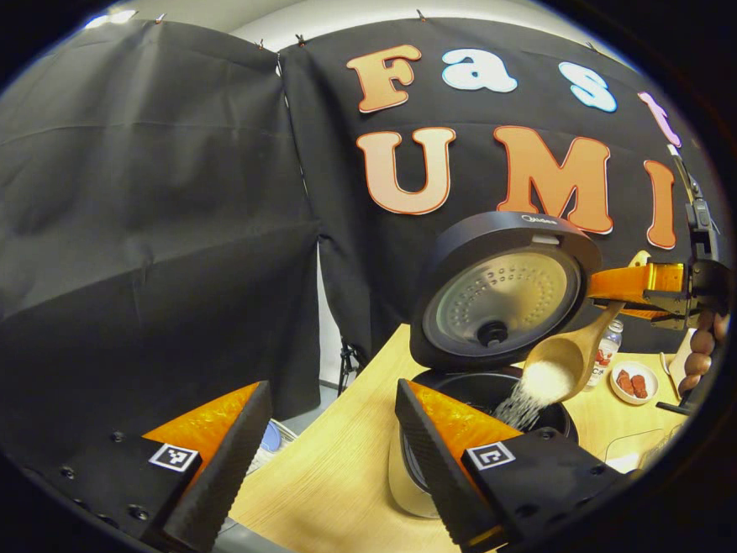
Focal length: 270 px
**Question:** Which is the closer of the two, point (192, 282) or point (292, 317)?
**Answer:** point (192, 282)

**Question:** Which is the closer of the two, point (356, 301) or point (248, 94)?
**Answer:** point (248, 94)

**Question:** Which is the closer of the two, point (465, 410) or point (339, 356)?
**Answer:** point (465, 410)

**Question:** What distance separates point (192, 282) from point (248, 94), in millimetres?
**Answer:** ~803 millimetres

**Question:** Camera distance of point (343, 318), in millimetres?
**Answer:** ~1227 millimetres

